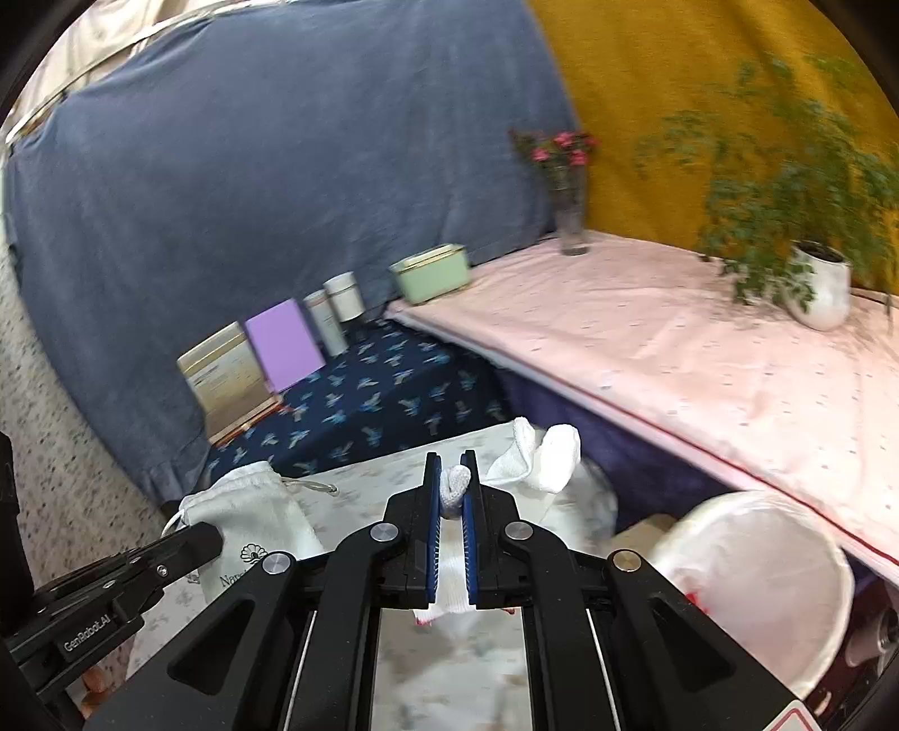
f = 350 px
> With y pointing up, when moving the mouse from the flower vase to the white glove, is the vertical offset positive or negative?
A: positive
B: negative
B
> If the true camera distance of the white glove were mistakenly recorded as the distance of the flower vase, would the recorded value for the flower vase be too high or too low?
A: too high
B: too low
B
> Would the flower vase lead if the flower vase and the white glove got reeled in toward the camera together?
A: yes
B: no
B
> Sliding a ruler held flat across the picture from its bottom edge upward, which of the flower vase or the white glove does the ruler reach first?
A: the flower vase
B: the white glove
B
